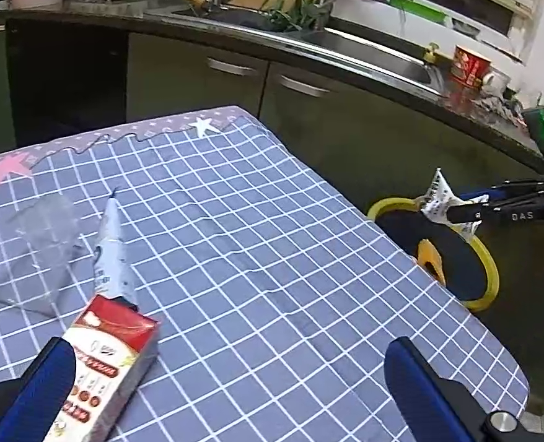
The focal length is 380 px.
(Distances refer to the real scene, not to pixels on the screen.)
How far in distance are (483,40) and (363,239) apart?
113.4 centimetres

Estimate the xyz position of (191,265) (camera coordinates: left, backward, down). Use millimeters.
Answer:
(71, -333, 39)

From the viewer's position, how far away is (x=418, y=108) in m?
0.734

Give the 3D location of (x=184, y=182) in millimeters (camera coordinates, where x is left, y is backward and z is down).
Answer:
(100, -429, -45)

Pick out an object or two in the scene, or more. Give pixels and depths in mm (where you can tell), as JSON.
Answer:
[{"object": "red-and-white carton", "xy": [103, 389], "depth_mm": 192}, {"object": "checked counter", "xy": [264, 265], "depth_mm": 353}, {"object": "clear plastic cup", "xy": [35, 253]}, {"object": "grey foil wrapper", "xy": [113, 247], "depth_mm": 294}]

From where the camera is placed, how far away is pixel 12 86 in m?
1.125

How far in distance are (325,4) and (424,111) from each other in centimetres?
57.5

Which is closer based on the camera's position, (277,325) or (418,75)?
(277,325)

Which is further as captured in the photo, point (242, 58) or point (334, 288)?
point (242, 58)

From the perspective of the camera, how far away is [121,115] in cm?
103.5

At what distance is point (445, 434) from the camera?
0.074 metres

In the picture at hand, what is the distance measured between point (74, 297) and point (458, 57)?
1198mm

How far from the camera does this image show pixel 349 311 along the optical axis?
333mm

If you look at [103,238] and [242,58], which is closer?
[103,238]

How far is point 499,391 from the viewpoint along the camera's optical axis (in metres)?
0.290

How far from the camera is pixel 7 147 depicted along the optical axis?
4.318 ft

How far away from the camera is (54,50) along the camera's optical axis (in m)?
0.979

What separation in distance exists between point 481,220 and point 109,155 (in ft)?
1.370
